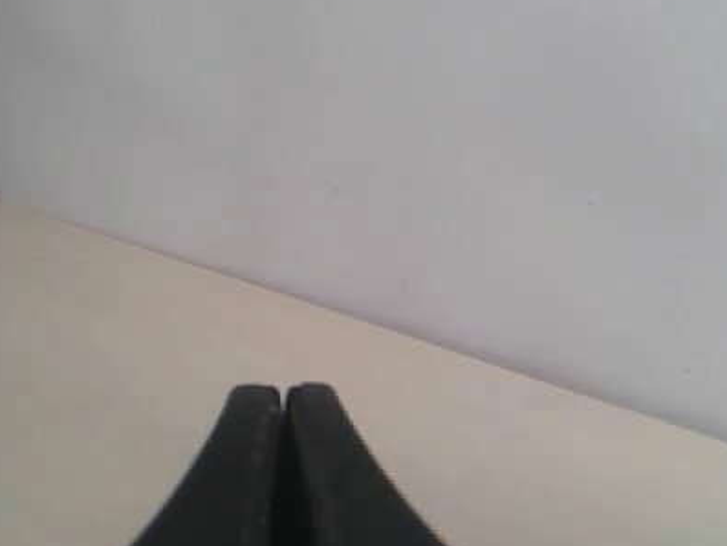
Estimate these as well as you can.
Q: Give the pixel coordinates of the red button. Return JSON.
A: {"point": null}
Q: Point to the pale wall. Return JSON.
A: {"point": [427, 15]}
